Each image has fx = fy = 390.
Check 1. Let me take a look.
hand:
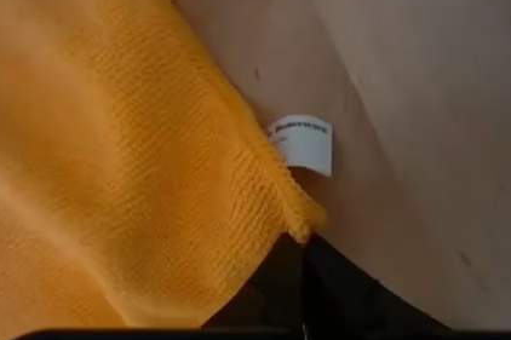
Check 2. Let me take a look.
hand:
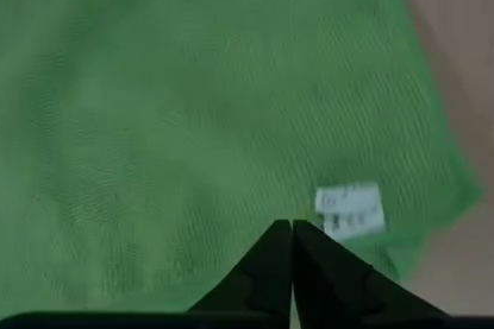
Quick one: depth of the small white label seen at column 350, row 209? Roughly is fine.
~15 centimeters
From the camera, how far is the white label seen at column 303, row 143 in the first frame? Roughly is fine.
~11 centimeters
